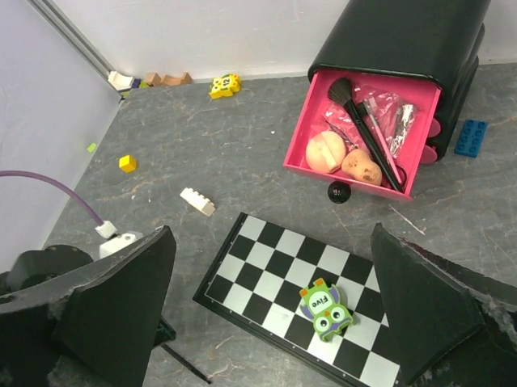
Please say if the black brush @ <341, 88> is on the left or right of the tool.
Right.
How far left or right should I steer the arm to line up with the chequered board @ <271, 262>? Measure in meters.
Left: 0.005 m.
distance left right from fingers to the pink tray @ <419, 92>? Measure in meters.
Right: 0.185 m.
How far ahead, along the approach direction, is the pink tray @ <419, 92> from the gripper fingers? Measure in meters.
~0.300 m.
How far to go forward till I'm level with the black brush @ <341, 88>? Measure in meters.
~0.346 m.
